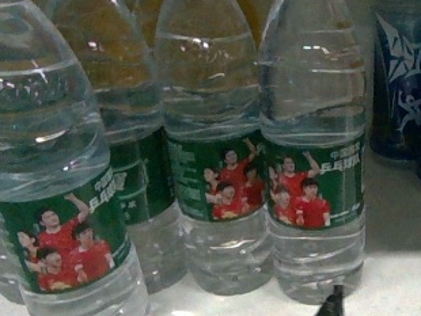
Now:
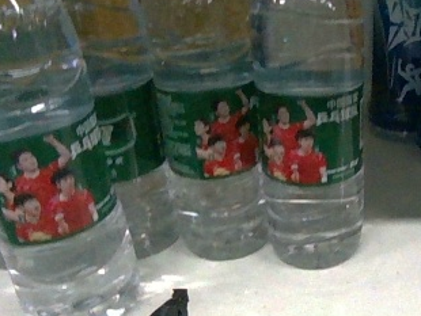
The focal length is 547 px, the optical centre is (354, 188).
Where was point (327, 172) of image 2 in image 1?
[331, 217]
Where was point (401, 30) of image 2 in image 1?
[401, 64]
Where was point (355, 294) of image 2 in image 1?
out of view
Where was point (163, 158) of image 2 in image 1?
[173, 198]
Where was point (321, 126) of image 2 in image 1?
[324, 175]
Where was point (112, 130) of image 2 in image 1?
[125, 177]
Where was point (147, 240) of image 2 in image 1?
[158, 276]
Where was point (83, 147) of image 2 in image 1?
[100, 201]
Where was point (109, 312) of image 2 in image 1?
out of view
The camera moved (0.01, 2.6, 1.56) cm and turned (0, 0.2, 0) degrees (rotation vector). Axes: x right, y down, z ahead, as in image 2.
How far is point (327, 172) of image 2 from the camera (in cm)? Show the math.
Match in image 1: (331, 217)
Lens distortion: small
With the camera's turn undone = (331, 217) rotated by (0, -0.2, 0) degrees = (329, 217)
Disparity in y = 217 - 172 = 45 px
Pixels from centre = 217 - 188 = 29 px
Depth = (focal length * move down - pixels from centre * move ahead) / disparity = (547 * 2.6 - 29 * 1.56) / 45 = (1422.2 - 45.24) / 45 = 1376.96 / 45 = 30.6 cm
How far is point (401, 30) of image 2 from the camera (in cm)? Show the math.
Match in image 1: (401, 64)
Lens distortion: small
With the camera's turn undone = (401, 64) rotated by (0, -0.2, 0) degrees = (399, 64)
Disparity in y = 64 - 30 = 34 px
Pixels from centre = 64 - 188 = -124 px
Depth = (focal length * move down - pixels from centre * move ahead) / disparity = (547 * 2.6 - (-124) * 1.56) / 34 = (1422.2 - (-193.44)) / 34 = 1615.64 / 34 = 47.5 cm
